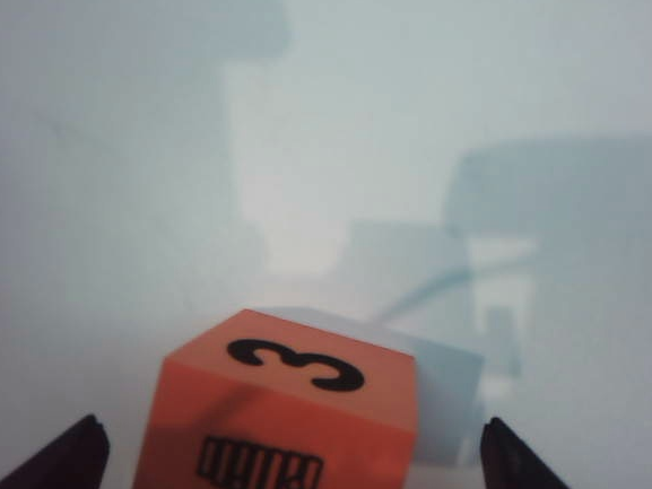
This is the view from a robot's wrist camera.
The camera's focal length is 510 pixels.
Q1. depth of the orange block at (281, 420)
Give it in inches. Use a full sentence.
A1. The camera is separated from the orange block at (281, 420) by 3.8 in.

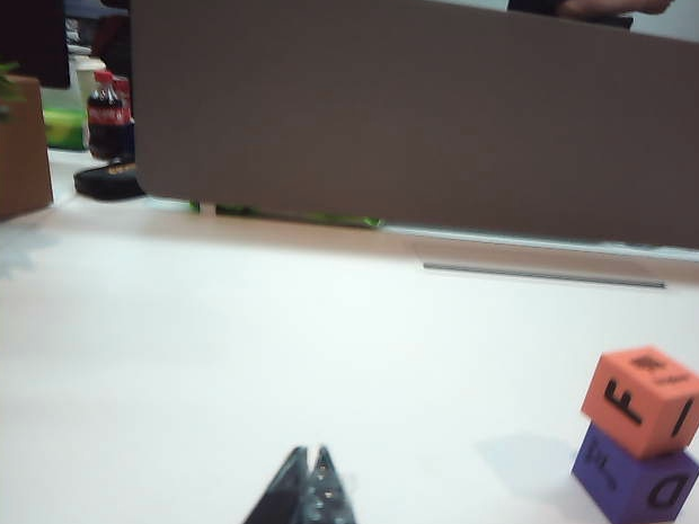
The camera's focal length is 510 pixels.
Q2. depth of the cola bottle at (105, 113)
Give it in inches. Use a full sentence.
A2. The camera is separated from the cola bottle at (105, 113) by 38.8 in.

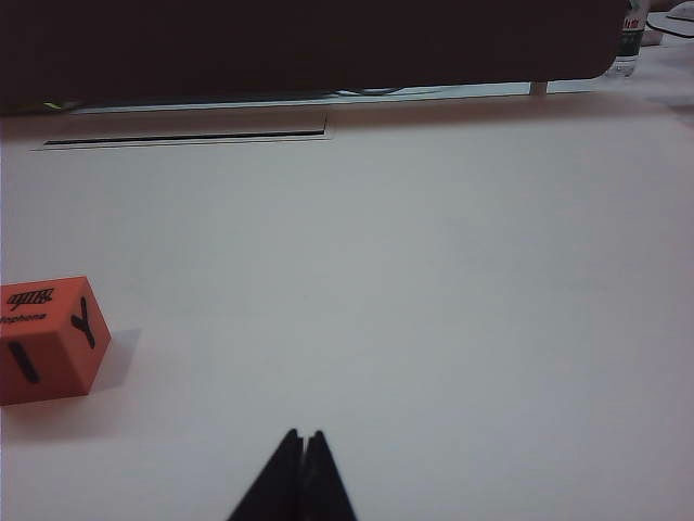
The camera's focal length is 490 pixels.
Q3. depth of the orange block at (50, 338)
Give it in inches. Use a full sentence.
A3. The camera is separated from the orange block at (50, 338) by 10.4 in.

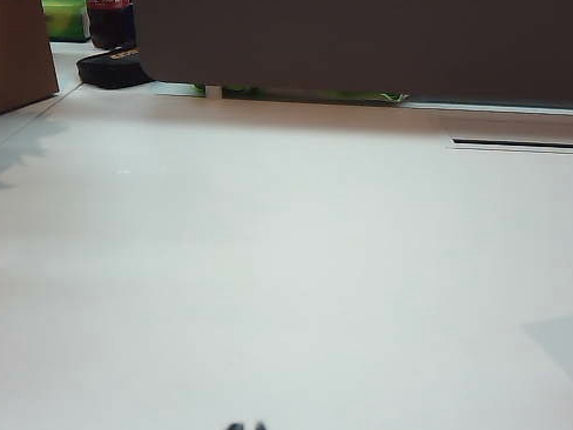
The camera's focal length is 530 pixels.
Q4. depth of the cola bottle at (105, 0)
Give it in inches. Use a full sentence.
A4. The camera is separated from the cola bottle at (105, 0) by 38.7 in.

